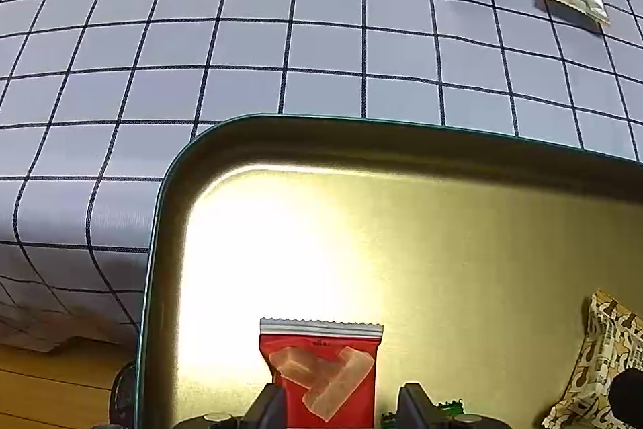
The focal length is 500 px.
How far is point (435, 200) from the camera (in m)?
0.220
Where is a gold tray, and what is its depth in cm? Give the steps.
Pixel: (475, 245)
Edge pixels: (458, 398), (459, 131)
Size in pixels = √((459 − 458)² + (398 − 131)²) = 267 px
True size ≈ 11.2 cm
Depth = focal length × true size ÷ size in pixels = 500 × 11.2 ÷ 267 = 21.0 cm
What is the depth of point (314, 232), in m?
0.209
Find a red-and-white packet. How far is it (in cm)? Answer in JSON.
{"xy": [322, 363], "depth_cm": 18.8}
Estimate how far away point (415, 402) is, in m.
0.123
